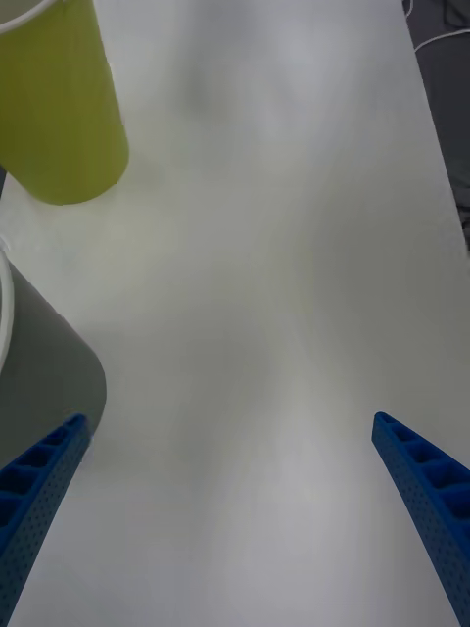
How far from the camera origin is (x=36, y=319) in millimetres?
251

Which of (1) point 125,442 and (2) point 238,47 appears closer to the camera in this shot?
(1) point 125,442

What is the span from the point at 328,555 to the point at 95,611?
22.4 centimetres

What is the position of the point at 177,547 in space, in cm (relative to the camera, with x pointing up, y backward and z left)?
(-22.5, -37.1, 5.4)

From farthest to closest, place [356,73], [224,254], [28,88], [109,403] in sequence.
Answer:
[356,73], [224,254], [109,403], [28,88]

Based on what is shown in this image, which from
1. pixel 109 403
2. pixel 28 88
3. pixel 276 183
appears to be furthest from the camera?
pixel 276 183

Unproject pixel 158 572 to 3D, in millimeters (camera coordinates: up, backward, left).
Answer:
(-245, -363, 72)

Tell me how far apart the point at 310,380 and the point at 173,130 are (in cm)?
40.7

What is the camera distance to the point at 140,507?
38.4cm

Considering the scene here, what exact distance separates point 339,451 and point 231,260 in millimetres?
253

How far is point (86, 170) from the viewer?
47.7 centimetres

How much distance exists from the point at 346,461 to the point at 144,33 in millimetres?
720

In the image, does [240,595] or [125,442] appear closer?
[240,595]

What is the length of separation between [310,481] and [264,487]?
1.85 inches

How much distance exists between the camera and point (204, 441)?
0.405 metres

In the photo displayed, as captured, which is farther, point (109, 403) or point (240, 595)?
point (109, 403)

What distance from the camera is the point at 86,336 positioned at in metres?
0.451

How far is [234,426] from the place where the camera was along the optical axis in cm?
41.0

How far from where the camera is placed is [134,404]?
42.2 cm

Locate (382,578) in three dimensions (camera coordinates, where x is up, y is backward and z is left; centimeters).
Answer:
(-24.6, -35.6, -13.9)

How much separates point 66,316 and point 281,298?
259mm

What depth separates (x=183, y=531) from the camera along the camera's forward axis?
0.375m

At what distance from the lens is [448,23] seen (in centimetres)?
177.4
